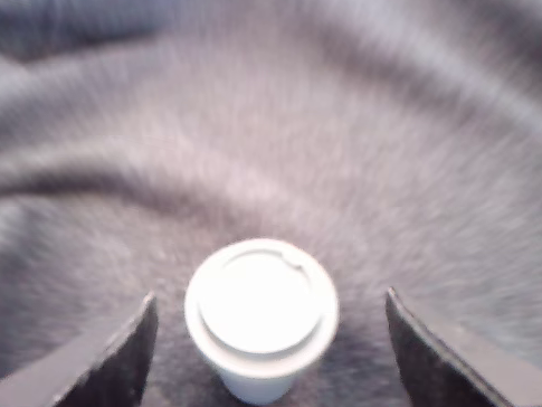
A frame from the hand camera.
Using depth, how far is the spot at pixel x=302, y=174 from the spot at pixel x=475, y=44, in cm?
Best guess: 11.9 cm.
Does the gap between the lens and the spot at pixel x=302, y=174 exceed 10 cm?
Yep.
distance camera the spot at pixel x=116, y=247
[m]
About 0.170 m from the camera.
